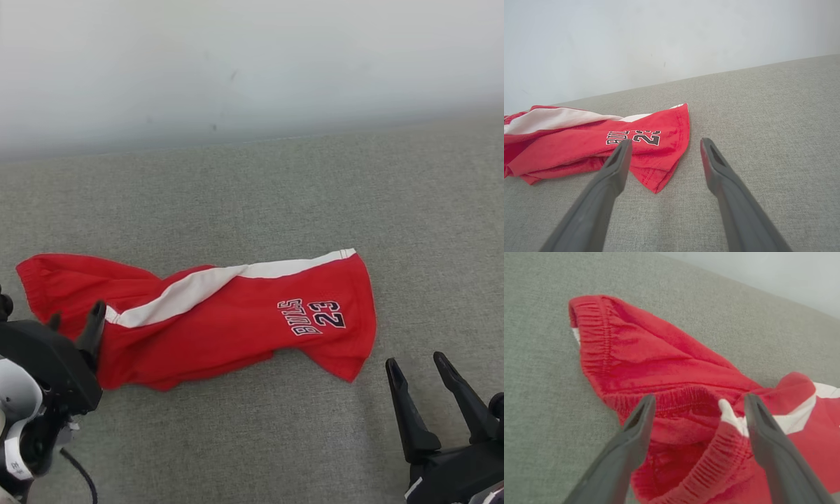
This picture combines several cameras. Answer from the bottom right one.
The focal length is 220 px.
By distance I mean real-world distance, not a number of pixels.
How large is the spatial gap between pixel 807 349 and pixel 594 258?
0.287 meters

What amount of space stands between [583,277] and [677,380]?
0.149m

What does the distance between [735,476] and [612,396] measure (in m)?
0.090

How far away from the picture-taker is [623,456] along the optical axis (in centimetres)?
7.5

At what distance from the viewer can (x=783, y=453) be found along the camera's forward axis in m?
0.068

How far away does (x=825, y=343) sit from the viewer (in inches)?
12.72

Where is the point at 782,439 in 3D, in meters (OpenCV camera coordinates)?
(0.039, 0.021, 0.073)

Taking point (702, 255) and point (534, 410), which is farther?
point (702, 255)

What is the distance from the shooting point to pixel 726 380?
17.4cm

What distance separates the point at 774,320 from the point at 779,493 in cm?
29.3

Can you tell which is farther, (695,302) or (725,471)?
(695,302)

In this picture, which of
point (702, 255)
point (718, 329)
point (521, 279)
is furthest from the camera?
point (702, 255)

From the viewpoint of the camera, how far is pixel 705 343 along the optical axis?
0.229 m

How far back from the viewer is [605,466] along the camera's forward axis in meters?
0.071

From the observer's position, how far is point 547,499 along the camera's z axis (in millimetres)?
132

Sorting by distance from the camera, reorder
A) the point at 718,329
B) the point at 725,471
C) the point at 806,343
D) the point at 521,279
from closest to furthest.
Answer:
the point at 725,471 → the point at 521,279 → the point at 718,329 → the point at 806,343

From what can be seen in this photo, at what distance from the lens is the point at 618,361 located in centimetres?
15.3

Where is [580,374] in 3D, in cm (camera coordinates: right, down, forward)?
(-6.8, -0.2, 17.4)

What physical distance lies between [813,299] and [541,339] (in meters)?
0.597

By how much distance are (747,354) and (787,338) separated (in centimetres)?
9.1

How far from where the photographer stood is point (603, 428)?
0.522 ft

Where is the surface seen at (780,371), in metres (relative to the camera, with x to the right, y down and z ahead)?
(0.126, -0.007, 0.247)
